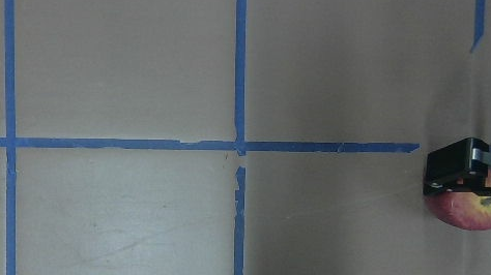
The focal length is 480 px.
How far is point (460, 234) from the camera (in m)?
0.500
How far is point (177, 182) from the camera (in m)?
0.501
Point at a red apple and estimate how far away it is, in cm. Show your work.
Position in the image: (463, 210)
Edges: (471, 192), (471, 230)
Size in the image = 230 - 192 = 38 px
Actual size ≈ 3.5 cm
Depth = focal length * actual size / size in the image = 480 * 3.5 / 38 = 44.2 cm
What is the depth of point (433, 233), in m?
0.500
